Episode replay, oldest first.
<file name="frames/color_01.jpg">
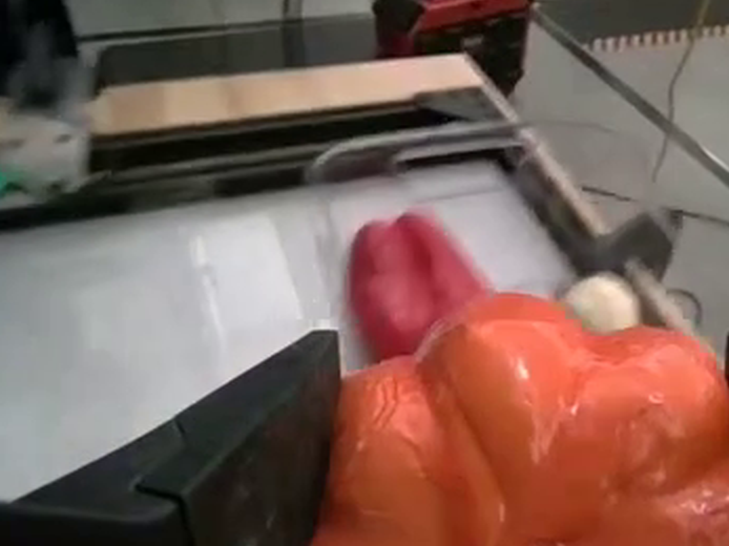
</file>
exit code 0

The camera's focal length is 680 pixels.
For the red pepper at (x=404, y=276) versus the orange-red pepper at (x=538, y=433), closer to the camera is the orange-red pepper.
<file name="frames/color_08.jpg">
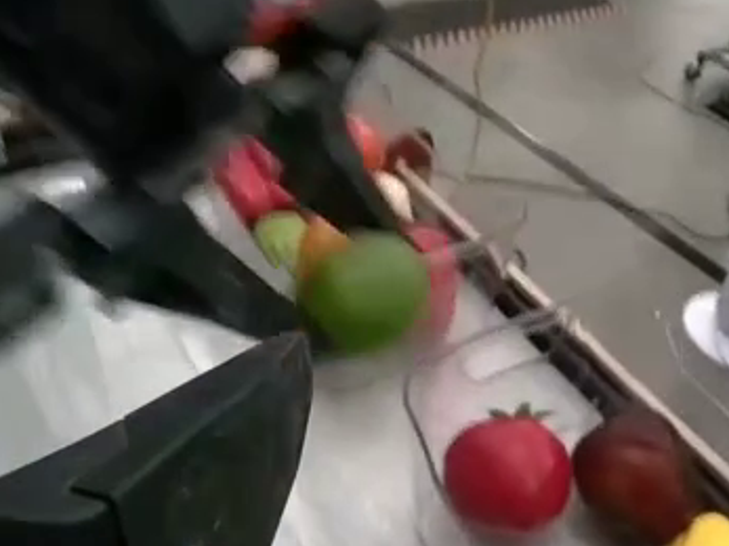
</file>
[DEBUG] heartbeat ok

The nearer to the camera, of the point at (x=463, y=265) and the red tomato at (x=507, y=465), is the red tomato at (x=507, y=465).
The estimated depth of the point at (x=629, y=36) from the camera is 3465 millimeters.
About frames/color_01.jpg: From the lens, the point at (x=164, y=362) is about 373 millimeters away.
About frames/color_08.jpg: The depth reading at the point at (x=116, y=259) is 234 millimeters.
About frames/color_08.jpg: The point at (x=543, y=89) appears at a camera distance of 2917 millimeters.
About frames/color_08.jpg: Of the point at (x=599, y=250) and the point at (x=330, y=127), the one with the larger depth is the point at (x=599, y=250).
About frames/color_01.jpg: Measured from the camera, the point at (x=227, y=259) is 433 millimeters away.
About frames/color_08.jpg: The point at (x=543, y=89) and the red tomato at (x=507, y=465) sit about 2816 millimeters from each other.
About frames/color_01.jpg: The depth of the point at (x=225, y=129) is 522 millimeters.
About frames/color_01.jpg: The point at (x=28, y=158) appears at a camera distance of 446 millimeters.
